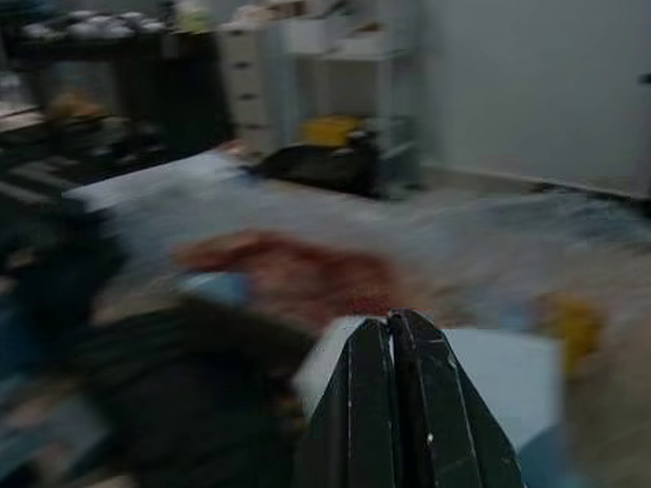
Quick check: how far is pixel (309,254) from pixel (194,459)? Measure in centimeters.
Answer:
Around 14.5 centimeters.
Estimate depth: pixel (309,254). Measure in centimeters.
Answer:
Around 35.1 centimeters.
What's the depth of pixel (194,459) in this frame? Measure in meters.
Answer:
Around 0.246 meters.
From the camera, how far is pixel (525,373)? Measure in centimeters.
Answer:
Around 21.0 centimeters.
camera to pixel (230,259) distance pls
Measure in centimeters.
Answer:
Around 34.7 centimeters.
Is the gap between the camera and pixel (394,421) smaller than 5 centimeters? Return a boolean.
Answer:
False
